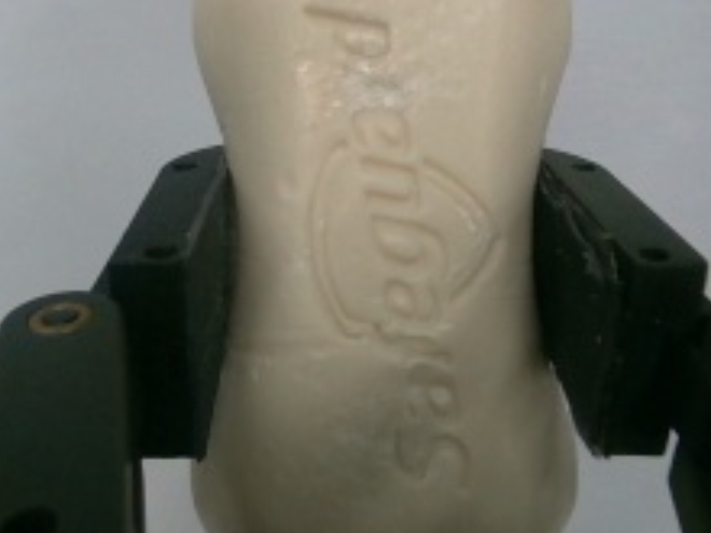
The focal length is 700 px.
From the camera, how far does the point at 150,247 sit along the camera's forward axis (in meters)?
0.075

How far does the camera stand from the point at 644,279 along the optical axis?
7.2cm

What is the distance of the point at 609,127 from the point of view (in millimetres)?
199

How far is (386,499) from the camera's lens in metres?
0.081

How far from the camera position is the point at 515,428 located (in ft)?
0.278

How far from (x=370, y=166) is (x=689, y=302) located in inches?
1.41

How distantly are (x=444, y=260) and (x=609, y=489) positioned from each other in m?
0.136

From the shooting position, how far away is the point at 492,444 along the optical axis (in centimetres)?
8.3

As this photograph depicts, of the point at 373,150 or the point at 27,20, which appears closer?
the point at 373,150

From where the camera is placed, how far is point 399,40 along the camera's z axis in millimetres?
73

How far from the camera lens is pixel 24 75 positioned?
0.650ft

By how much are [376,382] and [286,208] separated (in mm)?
22

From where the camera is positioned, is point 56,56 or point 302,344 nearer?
point 302,344

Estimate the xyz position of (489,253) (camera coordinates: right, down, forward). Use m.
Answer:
(0.015, -0.002, 0.082)

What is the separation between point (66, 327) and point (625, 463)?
16.2 cm

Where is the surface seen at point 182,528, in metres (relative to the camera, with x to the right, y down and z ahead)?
(-0.045, 0.068, 0.186)

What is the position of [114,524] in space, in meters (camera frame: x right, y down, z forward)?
(-0.017, 0.018, 0.049)

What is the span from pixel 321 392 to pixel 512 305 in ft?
0.083

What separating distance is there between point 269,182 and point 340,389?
0.081 feet

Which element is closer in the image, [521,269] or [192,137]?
[521,269]

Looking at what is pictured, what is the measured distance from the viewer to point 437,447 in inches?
3.20
